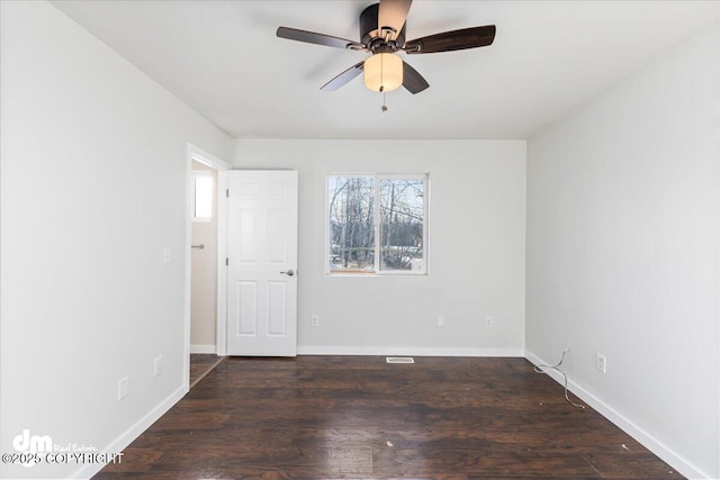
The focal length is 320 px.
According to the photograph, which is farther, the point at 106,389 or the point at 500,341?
the point at 500,341

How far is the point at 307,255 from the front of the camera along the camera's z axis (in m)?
3.67

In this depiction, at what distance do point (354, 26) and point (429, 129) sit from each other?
5.80ft

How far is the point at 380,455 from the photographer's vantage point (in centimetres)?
195

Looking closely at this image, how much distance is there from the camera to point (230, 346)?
138 inches

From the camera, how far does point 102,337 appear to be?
1855 mm

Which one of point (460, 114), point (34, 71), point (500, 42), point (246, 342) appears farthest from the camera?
point (246, 342)

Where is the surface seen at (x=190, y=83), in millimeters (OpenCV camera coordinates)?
(-1230, -1136, 2342)

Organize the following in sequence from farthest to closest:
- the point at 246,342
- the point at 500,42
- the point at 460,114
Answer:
the point at 246,342 > the point at 460,114 > the point at 500,42

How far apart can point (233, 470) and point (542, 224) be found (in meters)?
3.33

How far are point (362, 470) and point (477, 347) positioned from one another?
225 centimetres

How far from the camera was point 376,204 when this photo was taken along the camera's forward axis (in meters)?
3.79

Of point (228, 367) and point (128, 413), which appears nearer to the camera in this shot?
point (128, 413)

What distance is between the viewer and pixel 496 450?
6.57 feet

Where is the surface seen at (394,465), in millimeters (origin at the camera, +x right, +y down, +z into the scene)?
(198, 1308, 1864)

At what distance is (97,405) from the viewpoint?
181 centimetres

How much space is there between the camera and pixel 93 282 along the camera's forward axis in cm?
179

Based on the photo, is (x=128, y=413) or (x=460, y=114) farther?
(x=460, y=114)

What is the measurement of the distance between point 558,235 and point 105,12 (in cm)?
363

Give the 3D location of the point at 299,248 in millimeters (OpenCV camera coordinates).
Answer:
(-684, 102, 3664)

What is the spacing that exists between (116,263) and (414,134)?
285 centimetres

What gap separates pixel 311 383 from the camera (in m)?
2.90

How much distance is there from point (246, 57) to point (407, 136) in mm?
1959
